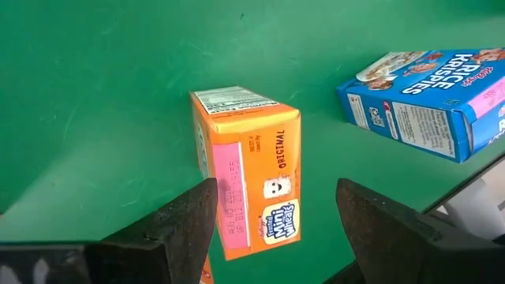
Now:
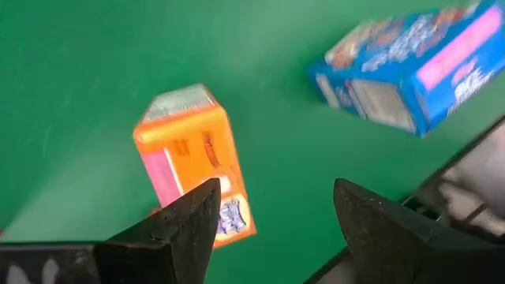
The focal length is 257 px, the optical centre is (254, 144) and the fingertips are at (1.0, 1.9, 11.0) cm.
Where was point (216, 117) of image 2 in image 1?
[292, 118]
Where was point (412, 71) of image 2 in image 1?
[464, 99]
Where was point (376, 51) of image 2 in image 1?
[416, 78]
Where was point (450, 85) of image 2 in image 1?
[497, 117]
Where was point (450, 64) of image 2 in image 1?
[497, 98]
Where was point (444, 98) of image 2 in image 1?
[490, 128]
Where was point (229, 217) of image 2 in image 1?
[282, 222]
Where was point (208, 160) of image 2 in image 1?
[276, 160]
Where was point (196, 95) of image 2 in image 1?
[248, 95]
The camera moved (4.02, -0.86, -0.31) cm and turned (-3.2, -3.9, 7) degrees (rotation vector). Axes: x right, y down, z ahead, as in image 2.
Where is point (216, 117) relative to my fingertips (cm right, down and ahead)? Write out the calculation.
Same point in image 1: (292, 118)
Lens distortion: small
Corrected for the turn = (292, 118) rotated by (3.2, 3.9, -7) degrees = (306, 97)
Shift in x = 306 - 216 = 90 px
Pixels from centre = 306 - 254 = 52 px
Depth = (focal length × move right - pixels from centre × move ahead) / shift = (257 × 4.02 - 52 × (-0.31)) / 90 = (1033.14 - (-16.12)) / 90 = 1049.26 / 90 = 11.7 cm
Right of the camera = (x - centre x) × depth / focal length = (216 - 254) × 11.7 / 257 = -1.7 cm
Down from the camera = (y - centre y) × depth / focal length = (117 - 144) × 11.7 / 257 = -1.2 cm
Offset = (right, down, depth) - fingertips = (-1.7, -1.2, 11.7) - (1.0, 1.9, 11.0) = (-2.7, -3.1, 0.7) cm
Is that point where the fingertips would close? no
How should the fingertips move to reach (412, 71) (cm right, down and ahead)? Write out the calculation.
Same point in image 1: (464, 99)
Lens distortion: small
Corrected for the turn = (464, 99) rotated by (3.2, 3.9, -7) degrees = (490, 52)
Shift in x = 490 - 412 = 78 px
Pixels from centre = 490 - 254 = 236 px
Depth = (focal length × move right - pixels from centre × move ahead) / shift = (257 × 4.02 - 236 × (-0.31)) / 78 = (1033.14 - (-73.16)) / 78 = 1106.3 / 78 = 14.2 cm
Right of the camera ≈ 8.9 cm
Down from the camera ≈ -4.1 cm
Offset = (right, down, depth) - fingertips = (8.9, -4.1, 14.2) - (1.0, 1.9, 11.0) = (7.9, -6.0, 3.2) cm
Is that point where the fingertips would close? no
